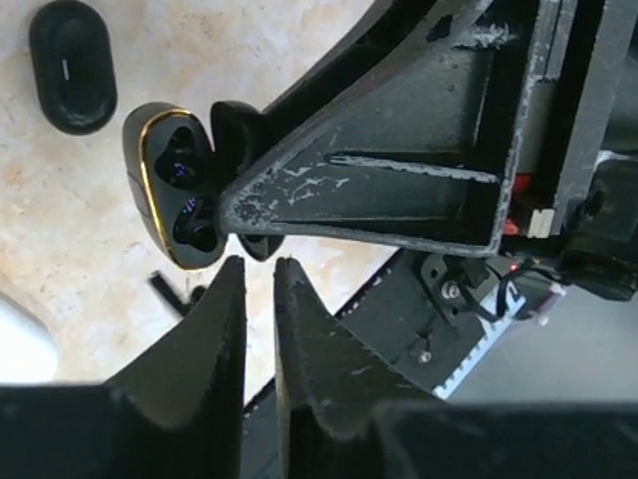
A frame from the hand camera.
What is the true 3D distance from the surface at (437, 11) to the surface at (626, 286)? No need to be exact. Write numbers in words.
Three hundred six millimetres.
How far is the surface at (626, 286) from where the picture was taken? No need to be exact. Write numbers in words.
Four hundred twenty-five millimetres.
Relative to the camera, is the surface at (309, 42) nearer than the surface at (437, 11)?
No.
For this photo, is the surface at (221, 356) or the surface at (482, 106) closer to the camera?
The surface at (221, 356).
